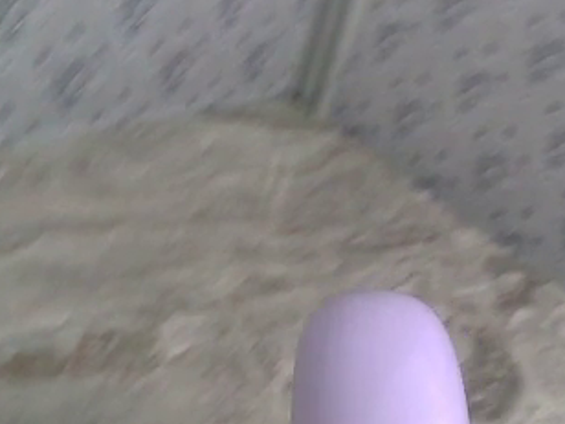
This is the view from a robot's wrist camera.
(1) Where along the depth axis is pixel 369,96, counting from the camera? In centimetres, please. Tell me briefly.
Solution: Approximately 85.0 centimetres.
(2) Could you tell me how far apart pixel 525,254 and pixel 131,112 really are? In centimetres, please. Tell me briefly.
Solution: Close to 43.0 centimetres.
(3) Pixel 149,323 or pixel 525,254, which one's closer? Tell me briefly.
Solution: Pixel 149,323.
(4) Which object, pixel 509,338 or pixel 523,195, has more distance to the camera? Tell me briefly.
Solution: Pixel 523,195, I'd say.
(5) i need the depth for pixel 204,256
In centimetres, please. Tell me briefly.
Solution: 56.1 centimetres or so.
(6) What is the distance between pixel 369,96 and pixel 204,256, measured point to point? In centimetres, please. Tell me briefly.
Solution: Just about 37.1 centimetres.
